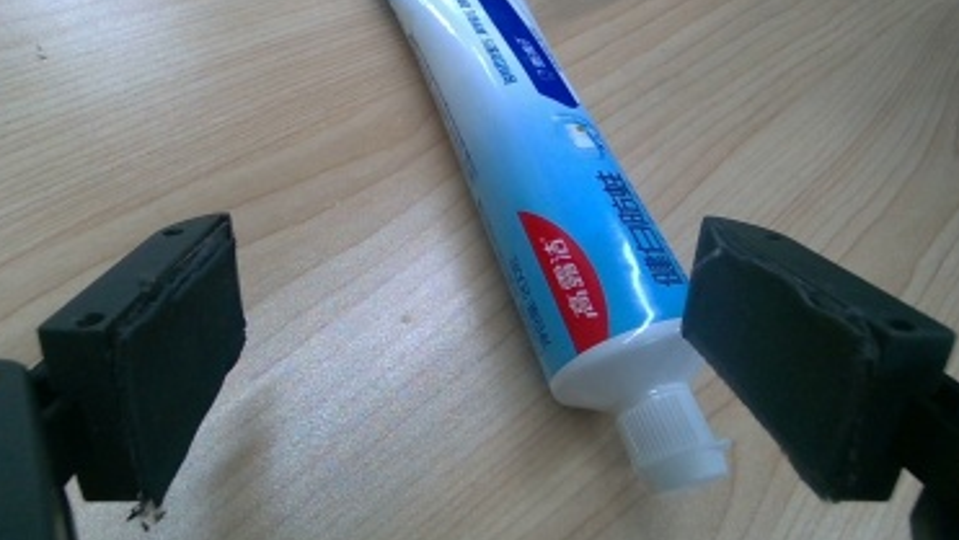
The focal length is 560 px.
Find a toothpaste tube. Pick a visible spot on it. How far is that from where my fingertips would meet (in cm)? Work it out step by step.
Where the fingertips would meet: at (479, 263), depth ≈ 11.2 cm
Toothpaste tube: at (598, 282), depth ≈ 11.6 cm
Forward = object depth - fingertip depth = 11.6 - 11.2 = 0.4 cm
Right of the fingertips ≈ 2.5 cm
Down from the fingertips ≈ 0.4 cm
Straight-line distance = √(forward² + right² + down²) = √(0.4² + 2.5² + 0.4²) = 2.6 cm
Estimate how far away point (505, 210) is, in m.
0.138
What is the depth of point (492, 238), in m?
0.147
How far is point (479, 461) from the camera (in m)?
0.127
